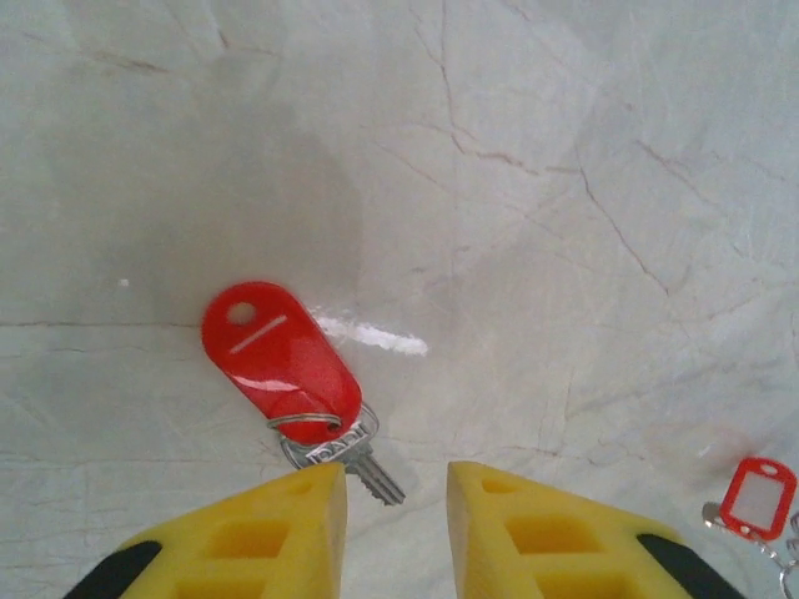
Q1. The red key seen at column 262, row 337: how far above or below the gripper axis, as the wrist camera sees it (inches)?
A1. up by 0.8

Q2. What is the separation between the fingertips and the red plastic tag seen at column 755, row 506 (inches)? Number only.
A2. 8.1

Q3. right shift needed to reach the red key seen at column 262, row 337?
A3. nope

Q4. Does the extended centerline of the gripper come within 0.8 inches of the silver key blade seen at column 365, row 467?
A4. nope

Q5. How far from the camera would you say the silver key blade seen at column 365, row 467 is (inches)? Number only.
A5. 5.6

